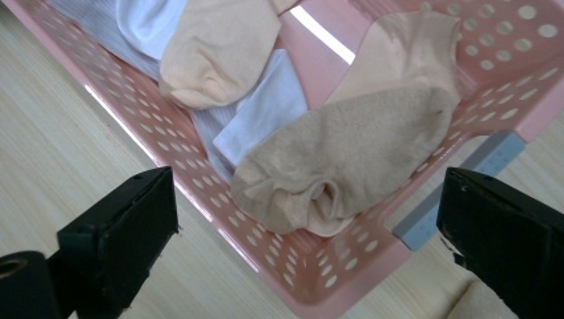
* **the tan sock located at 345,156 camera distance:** 8.4 in
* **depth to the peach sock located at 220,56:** 8.3 in
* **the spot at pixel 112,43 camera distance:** 9.0 in
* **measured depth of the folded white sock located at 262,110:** 8.3 in
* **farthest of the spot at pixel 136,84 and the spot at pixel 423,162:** the spot at pixel 136,84
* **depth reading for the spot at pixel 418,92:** 8.3 in
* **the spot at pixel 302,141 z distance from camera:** 8.2 in
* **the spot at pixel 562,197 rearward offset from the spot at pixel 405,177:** 1.2 in
